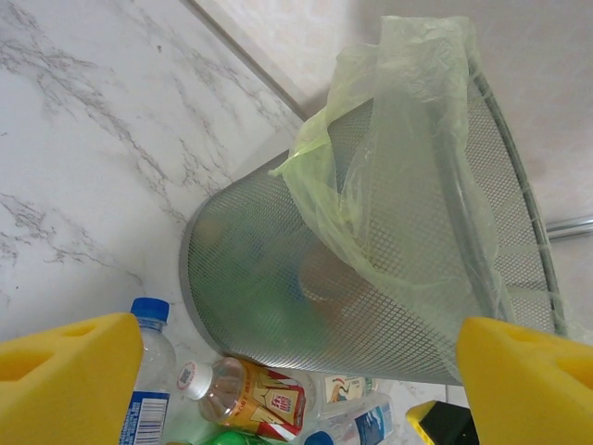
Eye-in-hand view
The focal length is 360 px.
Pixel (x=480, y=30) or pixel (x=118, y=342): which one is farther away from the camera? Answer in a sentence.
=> Seen from the camera, of pixel (x=480, y=30) and pixel (x=118, y=342) the further one is pixel (x=480, y=30).
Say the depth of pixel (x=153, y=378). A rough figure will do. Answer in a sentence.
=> The distance from the camera to pixel (x=153, y=378) comes out to 10 inches.
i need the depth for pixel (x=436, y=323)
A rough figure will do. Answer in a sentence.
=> The estimated depth of pixel (x=436, y=323) from the camera is 7 inches.
